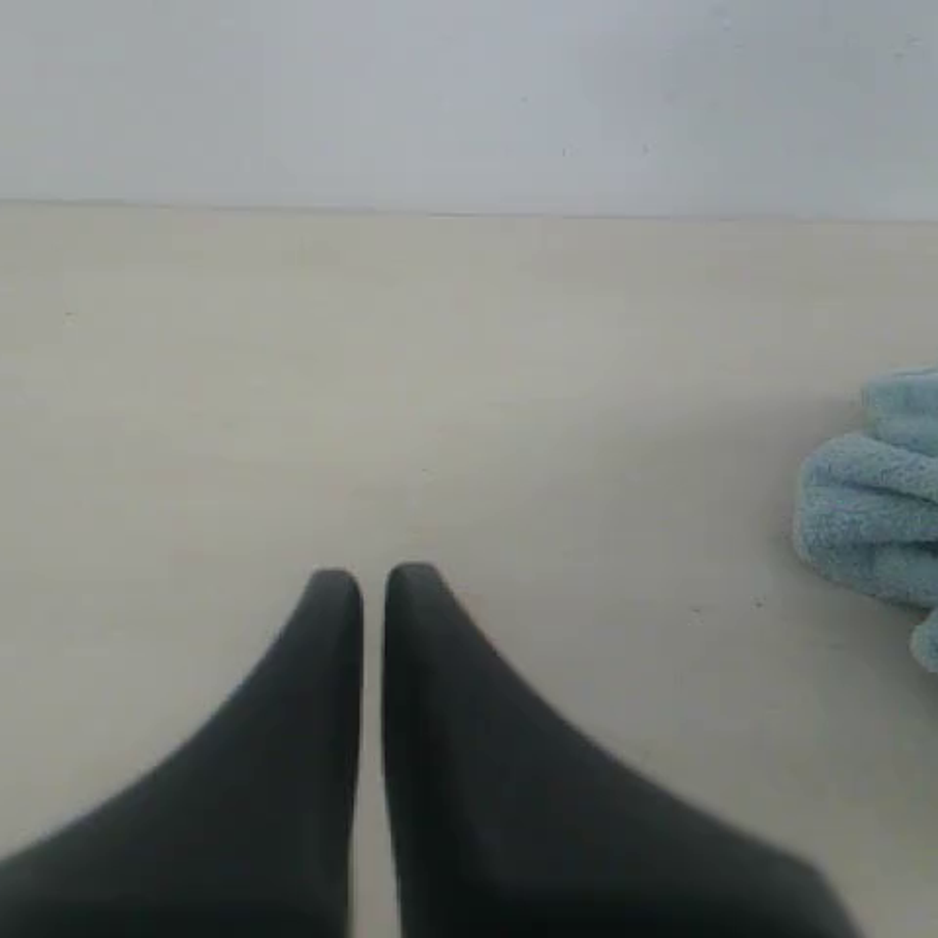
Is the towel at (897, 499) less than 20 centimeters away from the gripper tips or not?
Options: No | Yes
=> No
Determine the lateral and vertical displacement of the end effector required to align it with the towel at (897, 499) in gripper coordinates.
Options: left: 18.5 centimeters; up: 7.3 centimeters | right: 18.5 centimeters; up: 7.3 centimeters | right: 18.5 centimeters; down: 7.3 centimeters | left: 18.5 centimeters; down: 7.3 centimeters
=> right: 18.5 centimeters; down: 7.3 centimeters
